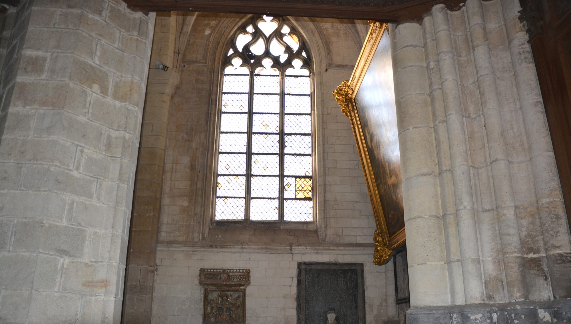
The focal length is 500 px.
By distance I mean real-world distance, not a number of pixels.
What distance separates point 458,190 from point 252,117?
6759mm

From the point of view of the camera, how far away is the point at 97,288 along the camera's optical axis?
3424mm

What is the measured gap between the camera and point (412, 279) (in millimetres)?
3625

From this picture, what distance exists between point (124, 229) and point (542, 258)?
2936mm

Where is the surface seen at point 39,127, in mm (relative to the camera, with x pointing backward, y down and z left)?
(-3488, -242, 1721)

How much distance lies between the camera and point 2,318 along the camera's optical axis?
3041 millimetres

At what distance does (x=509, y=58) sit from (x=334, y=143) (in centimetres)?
570

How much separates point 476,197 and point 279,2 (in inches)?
89.8

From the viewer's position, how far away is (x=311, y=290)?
8.48m

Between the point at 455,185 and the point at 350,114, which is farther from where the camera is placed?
the point at 350,114

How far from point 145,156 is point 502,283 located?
21.8 ft

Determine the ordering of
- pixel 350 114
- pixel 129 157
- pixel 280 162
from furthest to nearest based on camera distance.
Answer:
pixel 280 162
pixel 350 114
pixel 129 157

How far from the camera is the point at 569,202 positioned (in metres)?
3.26

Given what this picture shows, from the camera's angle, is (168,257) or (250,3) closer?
(250,3)

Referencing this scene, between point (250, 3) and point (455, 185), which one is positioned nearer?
point (455, 185)

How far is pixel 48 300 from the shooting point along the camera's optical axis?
10.5ft

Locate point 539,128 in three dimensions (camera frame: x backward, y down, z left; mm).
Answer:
(-3529, -236, -1800)

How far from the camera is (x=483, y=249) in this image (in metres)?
3.40

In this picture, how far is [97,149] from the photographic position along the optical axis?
368 cm

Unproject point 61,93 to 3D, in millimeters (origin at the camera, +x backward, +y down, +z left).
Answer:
(-3605, -493, 1618)

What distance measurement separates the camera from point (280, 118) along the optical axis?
9969 millimetres

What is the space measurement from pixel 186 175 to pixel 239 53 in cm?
300

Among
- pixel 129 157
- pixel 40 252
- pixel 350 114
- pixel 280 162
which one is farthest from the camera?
pixel 280 162
